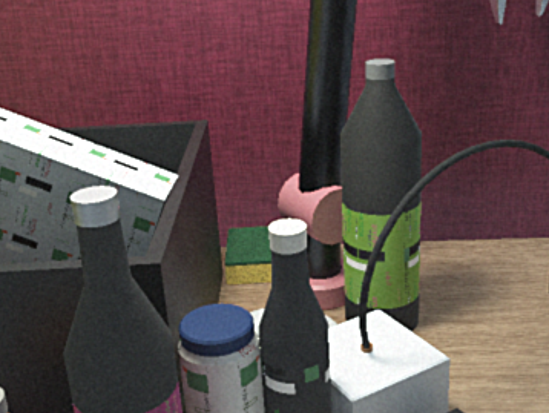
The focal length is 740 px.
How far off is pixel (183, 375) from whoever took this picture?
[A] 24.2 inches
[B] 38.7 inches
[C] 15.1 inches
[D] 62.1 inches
A
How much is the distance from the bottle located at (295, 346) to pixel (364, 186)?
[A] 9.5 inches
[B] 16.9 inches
A
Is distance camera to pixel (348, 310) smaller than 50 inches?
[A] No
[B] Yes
B
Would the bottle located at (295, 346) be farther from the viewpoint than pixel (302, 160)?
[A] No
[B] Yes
A
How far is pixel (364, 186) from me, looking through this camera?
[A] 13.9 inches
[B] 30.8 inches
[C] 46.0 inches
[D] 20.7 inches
B
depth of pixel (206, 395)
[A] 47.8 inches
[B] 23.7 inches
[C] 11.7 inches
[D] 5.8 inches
B
